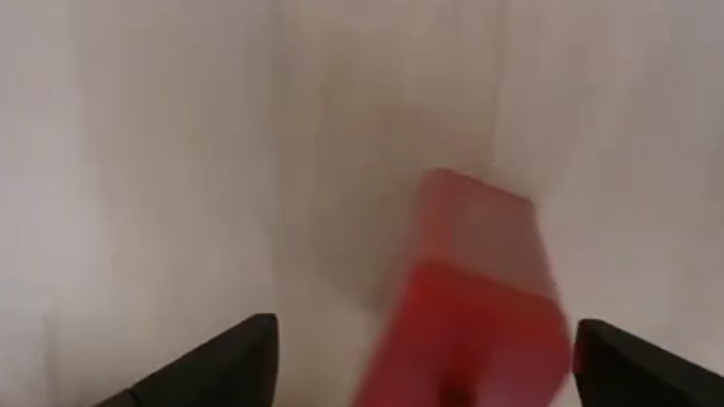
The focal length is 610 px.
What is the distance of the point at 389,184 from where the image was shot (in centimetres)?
13.9

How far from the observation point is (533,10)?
0.121 metres

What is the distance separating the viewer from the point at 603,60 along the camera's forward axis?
0.123m

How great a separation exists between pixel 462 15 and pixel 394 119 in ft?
0.083

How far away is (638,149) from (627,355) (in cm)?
5.7

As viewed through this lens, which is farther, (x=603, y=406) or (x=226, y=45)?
(x=226, y=45)

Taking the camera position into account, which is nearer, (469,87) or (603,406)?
(603,406)

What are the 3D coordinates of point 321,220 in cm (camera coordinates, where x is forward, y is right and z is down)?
(14.5, -1.0, 0.4)

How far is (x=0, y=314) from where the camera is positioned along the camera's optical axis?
169 millimetres

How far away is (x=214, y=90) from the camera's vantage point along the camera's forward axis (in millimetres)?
137

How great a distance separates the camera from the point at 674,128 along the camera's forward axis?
125 millimetres

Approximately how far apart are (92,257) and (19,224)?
21 mm

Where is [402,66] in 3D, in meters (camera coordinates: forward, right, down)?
(0.129, 0.008, -0.028)

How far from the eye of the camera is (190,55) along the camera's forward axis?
0.135m

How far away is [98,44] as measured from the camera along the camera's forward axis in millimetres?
137

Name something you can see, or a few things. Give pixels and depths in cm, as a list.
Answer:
- red block [454, 353]: 9.2 cm

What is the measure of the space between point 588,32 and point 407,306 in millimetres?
69

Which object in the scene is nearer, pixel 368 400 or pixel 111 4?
pixel 368 400
